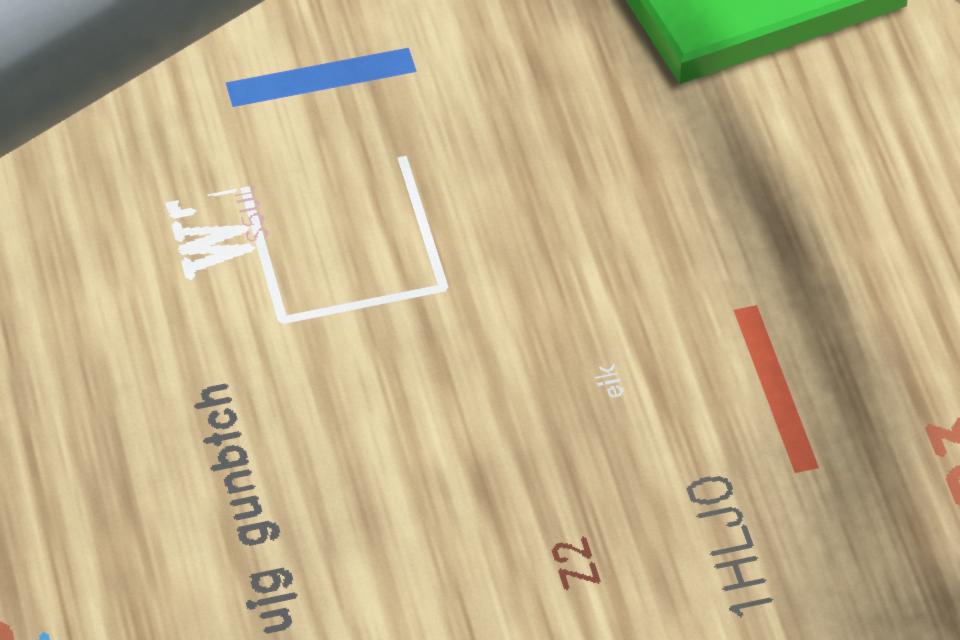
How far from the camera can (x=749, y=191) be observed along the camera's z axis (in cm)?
137.8

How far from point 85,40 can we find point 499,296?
2.076 ft

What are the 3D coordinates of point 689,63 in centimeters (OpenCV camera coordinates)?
(7.4, -9.0, 140.0)

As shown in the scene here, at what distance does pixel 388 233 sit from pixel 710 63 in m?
0.13

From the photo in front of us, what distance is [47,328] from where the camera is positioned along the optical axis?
52.84 inches

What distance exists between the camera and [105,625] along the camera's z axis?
1.27 metres

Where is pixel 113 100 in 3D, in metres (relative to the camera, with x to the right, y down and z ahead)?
(-0.129, -0.078, 1.406)

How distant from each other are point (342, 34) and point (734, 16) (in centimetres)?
14.0

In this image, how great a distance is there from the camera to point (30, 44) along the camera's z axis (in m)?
0.72

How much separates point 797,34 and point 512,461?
0.688ft

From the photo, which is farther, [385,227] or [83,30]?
[385,227]

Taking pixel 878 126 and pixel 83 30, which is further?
pixel 878 126

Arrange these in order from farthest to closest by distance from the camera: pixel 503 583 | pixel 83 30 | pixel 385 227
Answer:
pixel 385 227 → pixel 503 583 → pixel 83 30

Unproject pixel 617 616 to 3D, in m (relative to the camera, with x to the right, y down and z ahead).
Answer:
(0.044, 0.094, 1.268)

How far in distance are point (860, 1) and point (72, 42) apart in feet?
2.38

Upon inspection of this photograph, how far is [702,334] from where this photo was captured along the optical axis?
1339mm

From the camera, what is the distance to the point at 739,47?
4.611 ft

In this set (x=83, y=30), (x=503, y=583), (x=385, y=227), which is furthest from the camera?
(x=385, y=227)

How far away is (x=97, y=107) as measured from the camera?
1.40 m

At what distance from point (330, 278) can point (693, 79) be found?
6.08 inches

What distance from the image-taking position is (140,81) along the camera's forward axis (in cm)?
141.2

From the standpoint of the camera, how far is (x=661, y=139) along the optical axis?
1.39 meters
